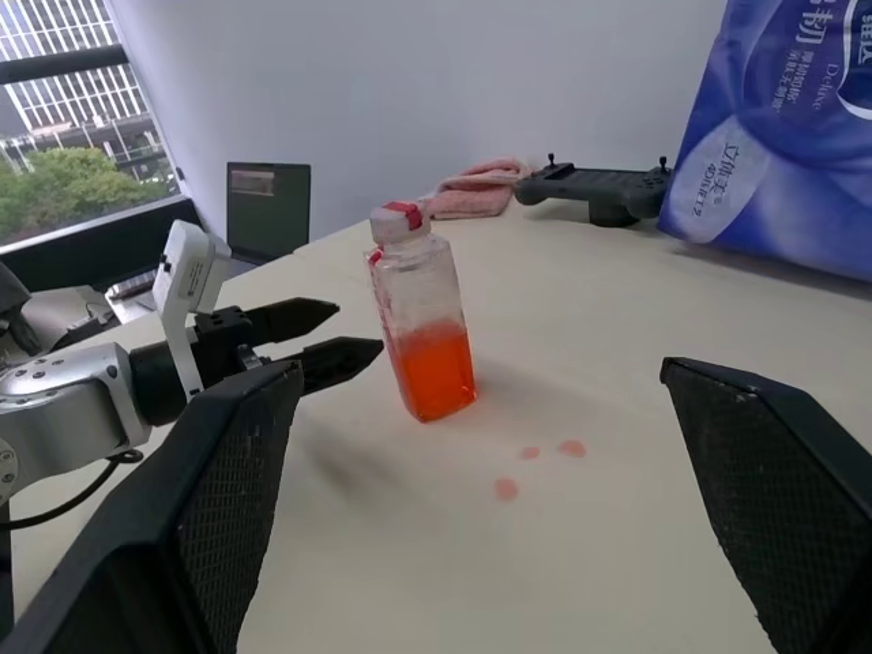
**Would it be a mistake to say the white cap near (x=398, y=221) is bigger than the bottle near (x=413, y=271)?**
Yes

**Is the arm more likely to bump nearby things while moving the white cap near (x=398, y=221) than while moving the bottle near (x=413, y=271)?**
No

